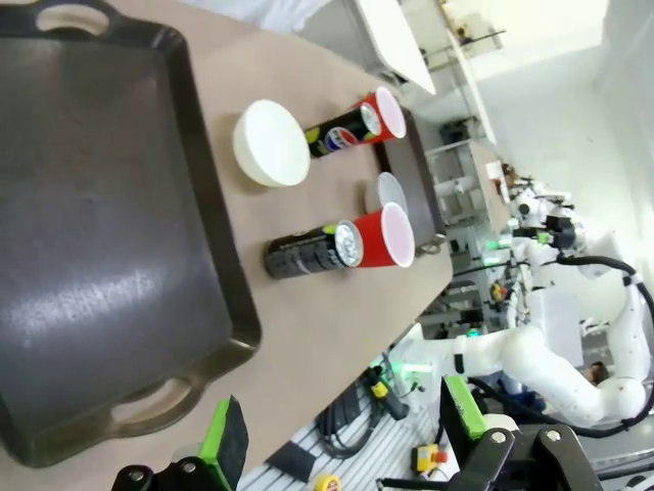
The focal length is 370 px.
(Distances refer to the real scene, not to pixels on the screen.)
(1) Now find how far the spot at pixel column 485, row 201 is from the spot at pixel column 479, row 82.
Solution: approx. 7.1 ft
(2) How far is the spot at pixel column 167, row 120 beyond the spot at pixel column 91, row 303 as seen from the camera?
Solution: approx. 0.3 ft
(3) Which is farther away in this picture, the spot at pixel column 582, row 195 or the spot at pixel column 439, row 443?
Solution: the spot at pixel column 582, row 195
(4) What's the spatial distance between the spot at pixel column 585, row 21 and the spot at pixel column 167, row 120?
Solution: approx. 14.0 ft
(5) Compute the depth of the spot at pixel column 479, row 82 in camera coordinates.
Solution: approx. 11.5 ft
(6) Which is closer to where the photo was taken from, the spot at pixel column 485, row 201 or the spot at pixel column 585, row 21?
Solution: the spot at pixel column 485, row 201
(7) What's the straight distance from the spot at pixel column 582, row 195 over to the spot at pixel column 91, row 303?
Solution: approx. 15.8 ft
